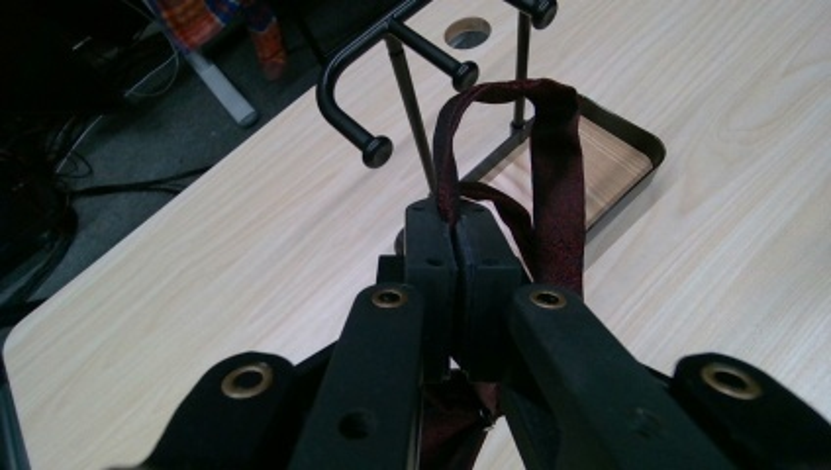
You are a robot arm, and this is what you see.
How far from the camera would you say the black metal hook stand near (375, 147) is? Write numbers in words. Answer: one hundred fifty-seven millimetres
